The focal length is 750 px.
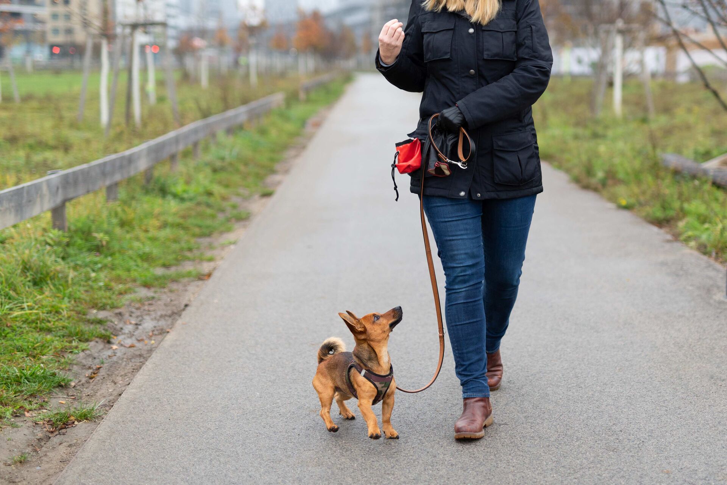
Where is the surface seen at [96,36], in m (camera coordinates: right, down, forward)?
(-5.52, -4.25, 15.54)

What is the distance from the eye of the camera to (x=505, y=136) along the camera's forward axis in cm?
338

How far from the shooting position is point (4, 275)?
16.8 feet

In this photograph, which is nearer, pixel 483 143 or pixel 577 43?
pixel 483 143

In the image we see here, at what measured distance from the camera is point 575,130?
1478 cm

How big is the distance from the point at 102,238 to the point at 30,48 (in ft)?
190

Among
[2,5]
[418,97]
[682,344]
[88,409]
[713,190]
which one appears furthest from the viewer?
[418,97]

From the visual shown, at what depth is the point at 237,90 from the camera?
24688mm

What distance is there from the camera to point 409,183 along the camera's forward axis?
456 inches

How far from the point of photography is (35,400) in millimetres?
3859

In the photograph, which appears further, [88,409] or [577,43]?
[577,43]

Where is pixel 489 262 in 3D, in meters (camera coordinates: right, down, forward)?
(0.60, 0.10, 3.60)

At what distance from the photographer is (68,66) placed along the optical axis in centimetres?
5772

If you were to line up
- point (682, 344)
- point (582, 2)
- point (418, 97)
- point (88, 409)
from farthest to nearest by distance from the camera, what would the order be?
point (418, 97)
point (582, 2)
point (682, 344)
point (88, 409)

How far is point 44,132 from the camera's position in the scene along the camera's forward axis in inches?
503

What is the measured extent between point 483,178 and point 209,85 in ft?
111

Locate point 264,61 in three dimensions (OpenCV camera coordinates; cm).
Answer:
(-761, -1393, 5772)

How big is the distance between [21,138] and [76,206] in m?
5.45

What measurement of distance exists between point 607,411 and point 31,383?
116 inches

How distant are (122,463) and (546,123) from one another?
14441mm

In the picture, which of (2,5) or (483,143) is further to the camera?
(2,5)

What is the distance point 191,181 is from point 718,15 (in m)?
6.57

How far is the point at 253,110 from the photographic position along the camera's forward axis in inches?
647
